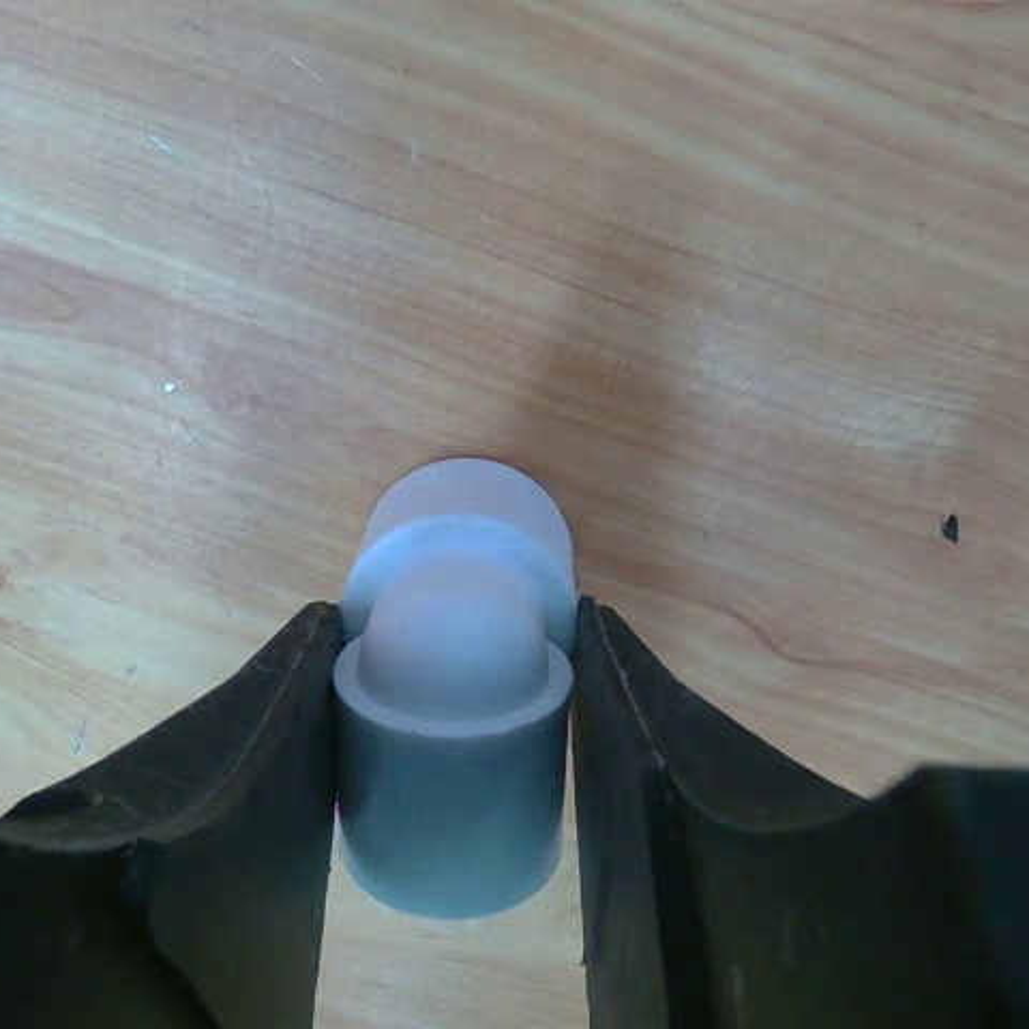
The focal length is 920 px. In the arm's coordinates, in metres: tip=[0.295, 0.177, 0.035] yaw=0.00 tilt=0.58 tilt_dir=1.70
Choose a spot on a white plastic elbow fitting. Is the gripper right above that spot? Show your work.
White plastic elbow fitting: pixel (455, 774)
Going straight down, the gripper lands at: (417, 620)
Error right in the image: about 0.010 m
Error up in the image: about -0.006 m
Image right, in the arm's axes = (cos(yaw), sin(yaw)) = (cos(0.00), sin(0.00)) = (1.000, 0.000)
Image up, in the arm's axes = (-sin(yaw), cos(yaw)) = (0.000, 1.000)
Move = error right * image right + error up * image up = 0.010 * (1.000, 0.000) + (-0.006) * (0.000, 1.000) = (0.010, -0.006) m
New position = tip + move = (0.295, 0.177) + (0.010, -0.006) = (0.305, 0.171) m
Distance to move = sqrt(0.010^2 + (-0.006)^2) = 0.012 m
Lined up (within 0.02 m)? 0.012 < 0.02, so yes
